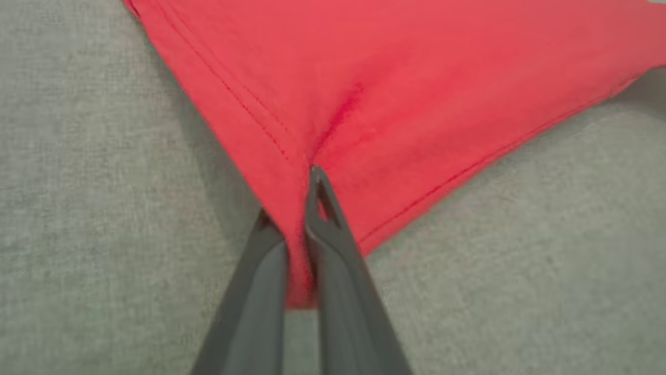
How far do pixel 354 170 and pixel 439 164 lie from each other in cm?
4.5

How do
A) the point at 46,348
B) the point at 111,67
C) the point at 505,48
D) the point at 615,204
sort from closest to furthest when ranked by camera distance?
the point at 46,348
the point at 111,67
the point at 615,204
the point at 505,48

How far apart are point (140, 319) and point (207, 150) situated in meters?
0.063

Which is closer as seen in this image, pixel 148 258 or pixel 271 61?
pixel 148 258

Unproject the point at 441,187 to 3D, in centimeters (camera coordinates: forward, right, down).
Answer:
(15.4, 4.5, 0.0)

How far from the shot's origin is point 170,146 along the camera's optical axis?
12.7cm

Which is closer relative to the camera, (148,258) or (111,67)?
(148,258)

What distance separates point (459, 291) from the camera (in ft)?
0.454

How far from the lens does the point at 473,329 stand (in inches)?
5.28

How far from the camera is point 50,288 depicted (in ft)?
0.313

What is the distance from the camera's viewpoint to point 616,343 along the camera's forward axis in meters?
0.153

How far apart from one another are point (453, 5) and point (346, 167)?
0.546 ft

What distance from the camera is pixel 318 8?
0.195 metres

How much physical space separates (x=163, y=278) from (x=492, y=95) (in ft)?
0.584

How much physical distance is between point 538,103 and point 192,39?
0.618ft

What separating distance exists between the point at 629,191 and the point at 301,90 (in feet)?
0.586

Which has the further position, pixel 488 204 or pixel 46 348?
pixel 488 204

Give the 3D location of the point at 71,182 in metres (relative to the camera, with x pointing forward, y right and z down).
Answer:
(0.110, -0.090, -0.001)

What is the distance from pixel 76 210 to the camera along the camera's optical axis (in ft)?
0.350

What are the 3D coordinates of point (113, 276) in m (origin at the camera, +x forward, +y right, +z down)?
(0.103, -0.068, 0.028)

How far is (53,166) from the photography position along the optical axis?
0.110 metres

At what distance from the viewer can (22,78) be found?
0.122m

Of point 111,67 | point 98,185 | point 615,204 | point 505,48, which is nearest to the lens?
point 98,185
